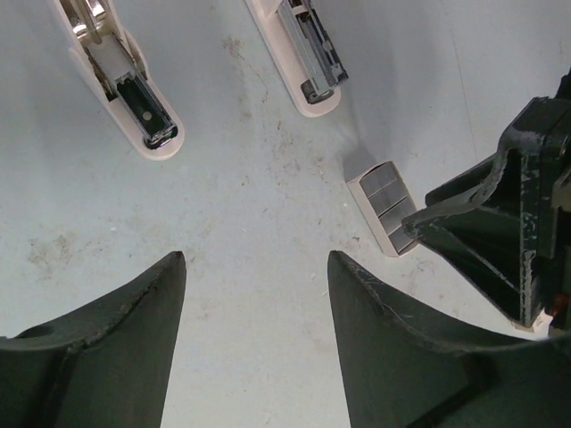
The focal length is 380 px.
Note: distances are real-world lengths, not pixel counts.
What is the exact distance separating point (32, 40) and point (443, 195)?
22.9 centimetres

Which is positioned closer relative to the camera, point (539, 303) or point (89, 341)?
point (89, 341)

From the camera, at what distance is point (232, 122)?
21.8 centimetres

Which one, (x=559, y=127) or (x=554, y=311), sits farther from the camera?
(x=554, y=311)

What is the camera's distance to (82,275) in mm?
184

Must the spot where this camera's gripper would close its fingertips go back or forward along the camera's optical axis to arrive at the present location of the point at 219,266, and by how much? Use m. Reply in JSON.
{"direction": "forward", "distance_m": 0.063}

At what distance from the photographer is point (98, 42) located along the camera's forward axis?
0.171 meters

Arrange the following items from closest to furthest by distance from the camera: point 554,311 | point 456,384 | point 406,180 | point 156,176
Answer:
point 456,384, point 554,311, point 156,176, point 406,180

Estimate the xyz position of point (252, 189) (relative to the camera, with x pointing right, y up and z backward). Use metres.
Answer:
(-0.019, 0.014, -0.221)

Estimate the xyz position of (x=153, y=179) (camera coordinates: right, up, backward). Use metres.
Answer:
(-0.070, 0.018, -0.200)

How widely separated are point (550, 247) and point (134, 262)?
6.99 inches

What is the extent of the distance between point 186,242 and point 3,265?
0.283 ft

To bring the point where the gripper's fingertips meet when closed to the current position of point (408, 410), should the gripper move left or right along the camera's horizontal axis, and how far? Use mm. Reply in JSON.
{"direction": "right", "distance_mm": 34}

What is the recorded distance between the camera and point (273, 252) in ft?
0.735

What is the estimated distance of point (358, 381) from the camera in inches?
4.15

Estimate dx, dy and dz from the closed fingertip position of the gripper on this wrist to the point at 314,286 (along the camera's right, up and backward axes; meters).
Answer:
(0.029, -0.026, -0.085)

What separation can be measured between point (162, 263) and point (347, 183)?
146 millimetres

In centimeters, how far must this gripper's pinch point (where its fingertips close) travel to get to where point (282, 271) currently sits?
7.9

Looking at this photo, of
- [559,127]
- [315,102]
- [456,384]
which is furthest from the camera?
[315,102]

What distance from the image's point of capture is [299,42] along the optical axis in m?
0.211

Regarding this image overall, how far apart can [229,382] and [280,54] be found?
0.189m

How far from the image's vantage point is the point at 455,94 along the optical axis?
0.928 feet

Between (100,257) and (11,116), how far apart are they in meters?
0.080

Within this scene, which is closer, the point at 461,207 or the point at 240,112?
the point at 461,207

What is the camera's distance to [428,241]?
0.683ft

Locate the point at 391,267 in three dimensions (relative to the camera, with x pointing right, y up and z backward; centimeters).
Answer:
(6.9, -3.5, -25.6)

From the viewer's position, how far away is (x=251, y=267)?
21.8 cm
